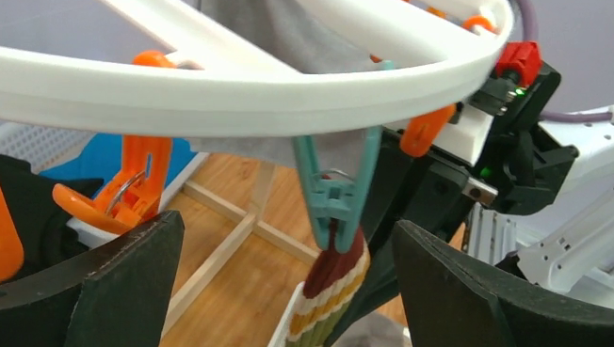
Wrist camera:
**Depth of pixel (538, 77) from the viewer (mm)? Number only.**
276

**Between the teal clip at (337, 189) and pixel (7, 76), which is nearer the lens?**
pixel (7, 76)

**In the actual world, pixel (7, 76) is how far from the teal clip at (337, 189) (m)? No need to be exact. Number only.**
0.10

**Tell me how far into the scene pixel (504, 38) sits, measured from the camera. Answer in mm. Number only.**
157

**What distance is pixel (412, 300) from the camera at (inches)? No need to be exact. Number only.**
5

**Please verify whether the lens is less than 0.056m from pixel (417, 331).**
no

